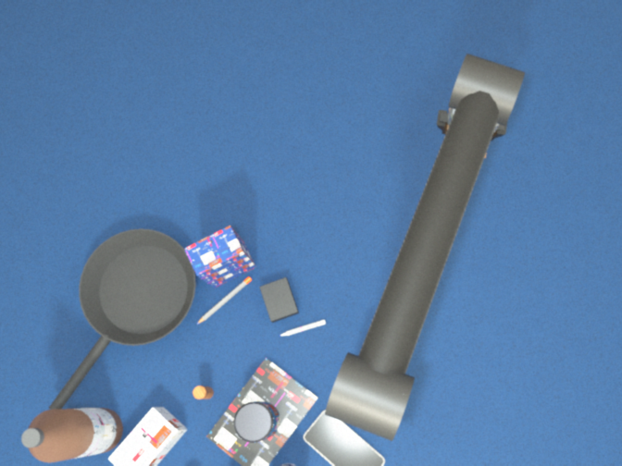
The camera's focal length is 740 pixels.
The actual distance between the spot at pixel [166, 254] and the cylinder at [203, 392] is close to 31 cm.
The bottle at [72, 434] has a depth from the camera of 127 cm.
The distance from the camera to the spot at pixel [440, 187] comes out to 104 cm.
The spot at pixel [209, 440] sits 148 cm from the camera.
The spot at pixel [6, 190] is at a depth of 164 cm.
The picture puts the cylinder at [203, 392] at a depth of 143 cm.
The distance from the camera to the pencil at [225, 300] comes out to 153 cm.
